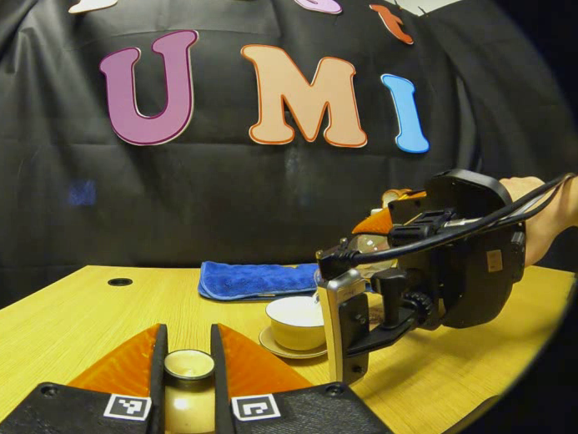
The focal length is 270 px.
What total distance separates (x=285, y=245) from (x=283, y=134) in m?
0.311

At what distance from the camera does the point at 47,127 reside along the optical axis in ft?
1.410

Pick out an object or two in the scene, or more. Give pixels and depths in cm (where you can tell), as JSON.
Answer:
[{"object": "small round teacup lid", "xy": [189, 365]}, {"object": "cream teacup", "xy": [296, 321], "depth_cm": 26.2}, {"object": "folded blue cloth", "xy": [253, 280], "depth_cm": 44.2}, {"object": "wooden table", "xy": [57, 330], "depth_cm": 20.7}]

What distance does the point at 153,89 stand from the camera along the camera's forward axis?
0.514 metres

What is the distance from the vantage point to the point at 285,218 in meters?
0.671

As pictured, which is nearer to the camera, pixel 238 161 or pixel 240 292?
pixel 240 292

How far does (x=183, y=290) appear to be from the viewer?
0.465 m

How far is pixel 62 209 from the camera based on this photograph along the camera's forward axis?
47.7cm

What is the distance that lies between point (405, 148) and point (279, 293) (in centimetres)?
61.8

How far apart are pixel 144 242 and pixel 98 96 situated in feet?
1.493

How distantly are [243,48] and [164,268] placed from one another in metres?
0.686

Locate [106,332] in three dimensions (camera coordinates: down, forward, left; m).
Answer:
(0.170, 0.244, 0.209)

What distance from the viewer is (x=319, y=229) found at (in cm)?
70.5

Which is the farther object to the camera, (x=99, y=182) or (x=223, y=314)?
(x=99, y=182)

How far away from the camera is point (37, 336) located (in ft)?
0.576

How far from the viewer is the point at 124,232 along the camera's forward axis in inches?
21.54

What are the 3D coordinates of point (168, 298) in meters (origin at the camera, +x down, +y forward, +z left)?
(0.165, 0.410, 0.200)

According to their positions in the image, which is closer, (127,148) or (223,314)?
(223,314)
